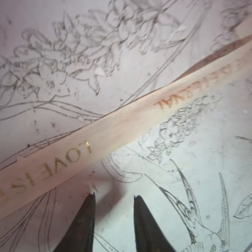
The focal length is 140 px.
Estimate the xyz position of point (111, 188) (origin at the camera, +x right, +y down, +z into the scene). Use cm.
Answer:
(-1.1, 4.3, 10.4)

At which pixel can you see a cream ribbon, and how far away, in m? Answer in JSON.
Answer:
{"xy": [116, 126], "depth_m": 0.099}

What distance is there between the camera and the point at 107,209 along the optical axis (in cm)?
10.5

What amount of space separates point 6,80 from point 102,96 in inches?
2.12

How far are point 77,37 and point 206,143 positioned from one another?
0.435ft

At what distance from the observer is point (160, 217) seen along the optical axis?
126 mm

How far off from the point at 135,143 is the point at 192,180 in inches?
2.75

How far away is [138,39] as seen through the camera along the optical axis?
0.10 metres

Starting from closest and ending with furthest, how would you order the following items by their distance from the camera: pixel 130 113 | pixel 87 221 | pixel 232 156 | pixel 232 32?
1. pixel 87 221
2. pixel 130 113
3. pixel 232 32
4. pixel 232 156

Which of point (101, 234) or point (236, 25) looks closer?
point (101, 234)

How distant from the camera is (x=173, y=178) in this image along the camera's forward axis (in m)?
0.13

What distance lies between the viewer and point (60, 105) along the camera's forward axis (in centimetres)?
8.3

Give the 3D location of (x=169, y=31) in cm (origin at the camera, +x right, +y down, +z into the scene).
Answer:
(3.2, -6.5, 10.7)

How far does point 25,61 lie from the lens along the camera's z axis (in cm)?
7.3

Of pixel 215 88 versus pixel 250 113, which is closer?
pixel 215 88

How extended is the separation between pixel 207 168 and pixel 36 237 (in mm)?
147

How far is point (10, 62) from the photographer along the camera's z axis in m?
0.07

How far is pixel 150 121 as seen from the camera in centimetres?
10.9
